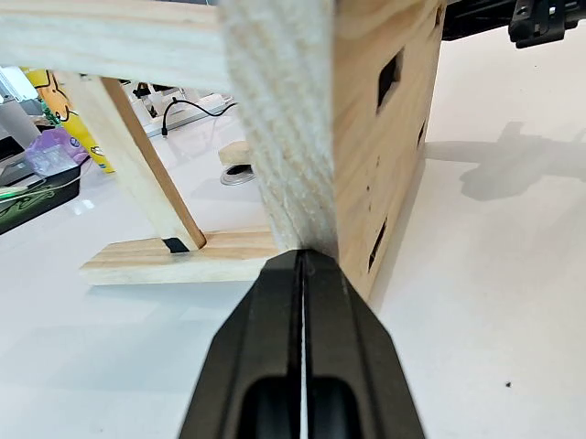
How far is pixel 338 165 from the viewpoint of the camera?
81 millimetres

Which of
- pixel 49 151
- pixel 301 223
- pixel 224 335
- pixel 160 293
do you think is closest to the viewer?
pixel 224 335

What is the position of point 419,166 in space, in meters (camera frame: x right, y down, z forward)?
(0.110, -0.066, 0.254)

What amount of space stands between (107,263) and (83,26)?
183 mm

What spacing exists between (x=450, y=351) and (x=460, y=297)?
3.2 centimetres

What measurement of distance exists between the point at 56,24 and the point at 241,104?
0.265ft

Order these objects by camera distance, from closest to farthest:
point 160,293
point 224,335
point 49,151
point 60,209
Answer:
point 224,335, point 160,293, point 60,209, point 49,151

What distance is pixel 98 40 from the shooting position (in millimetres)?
98

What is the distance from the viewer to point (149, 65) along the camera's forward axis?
0.100 meters

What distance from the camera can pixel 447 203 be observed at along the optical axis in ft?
0.682

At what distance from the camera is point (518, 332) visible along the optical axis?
0.129m

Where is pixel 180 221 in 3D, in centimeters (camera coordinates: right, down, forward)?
(-7.9, -1.2, 18.6)

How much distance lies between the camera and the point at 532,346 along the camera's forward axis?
12.3 cm

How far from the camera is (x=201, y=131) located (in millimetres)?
581

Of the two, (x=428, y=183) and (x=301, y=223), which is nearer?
(x=301, y=223)

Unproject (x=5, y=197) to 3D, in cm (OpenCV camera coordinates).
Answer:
(-57.5, -8.3, 53.8)

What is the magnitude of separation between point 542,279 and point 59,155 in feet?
2.709

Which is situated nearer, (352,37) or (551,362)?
(352,37)

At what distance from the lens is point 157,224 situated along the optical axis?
0.189 metres

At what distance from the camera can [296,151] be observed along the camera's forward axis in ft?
0.268

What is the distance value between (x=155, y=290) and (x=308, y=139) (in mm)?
195

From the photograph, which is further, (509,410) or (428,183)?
(428,183)

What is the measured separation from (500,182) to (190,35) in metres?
0.223
